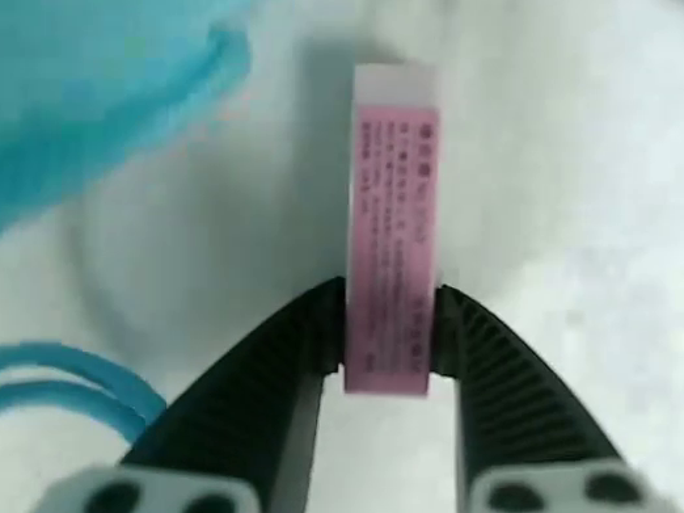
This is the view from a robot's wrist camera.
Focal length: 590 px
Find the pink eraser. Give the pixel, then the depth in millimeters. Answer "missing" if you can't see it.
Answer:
column 395, row 172, 114 mm
